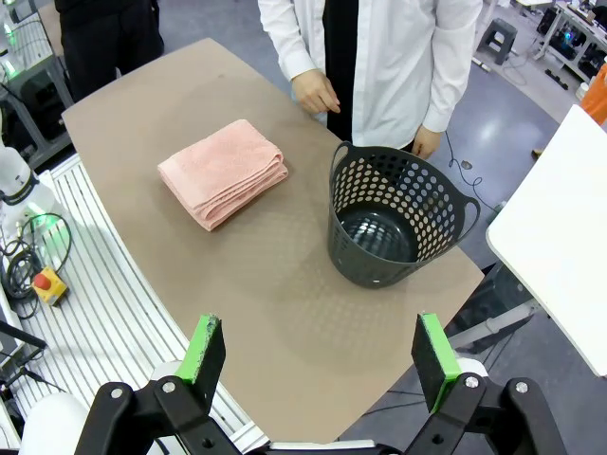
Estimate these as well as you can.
the surface at (395, 398) rearward offset from the surface at (238, 158) - 680mm
depth of the surface at (478, 173) - 2058mm
the surface at (223, 150) range from camera - 766mm
farther item, the surface at (561, 244) vs the surface at (453, 333) - The surface at (453, 333)
range the surface at (433, 74) to the surface at (453, 333) - 1235mm
the surface at (433, 74) depth (from camera) - 745mm
